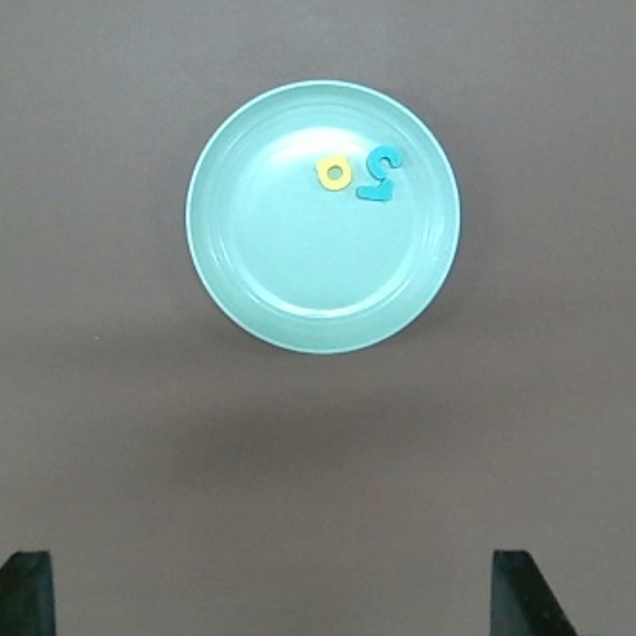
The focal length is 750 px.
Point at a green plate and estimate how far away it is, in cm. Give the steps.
Location: (278, 269)
Endpoints: (186, 217), (460, 217)
Apparent span = 460 − 186 = 274 px
Actual span ≈ 19.9 cm
Distance = focal length × actual span / apparent span = 750 × 19.9 / 274 = 54.5 cm
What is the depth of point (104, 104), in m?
0.541
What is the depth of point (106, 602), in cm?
60.4
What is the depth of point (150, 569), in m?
0.601
